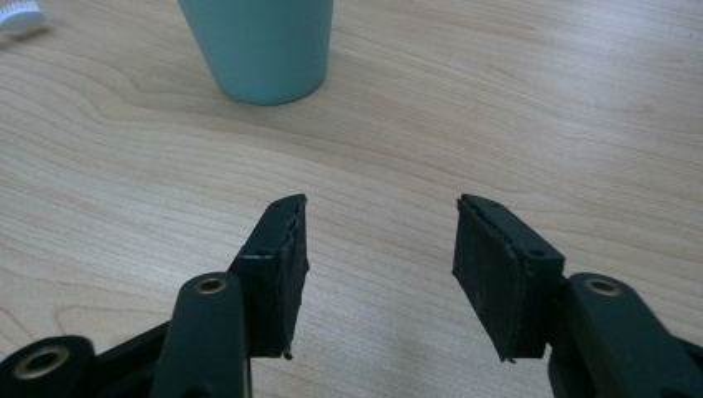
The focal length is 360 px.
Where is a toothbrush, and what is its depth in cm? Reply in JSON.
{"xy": [22, 19], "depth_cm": 22.3}
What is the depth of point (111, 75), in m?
0.215
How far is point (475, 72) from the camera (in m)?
0.229
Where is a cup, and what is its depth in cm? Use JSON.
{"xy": [262, 37], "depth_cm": 16.7}
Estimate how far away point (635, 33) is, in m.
0.260
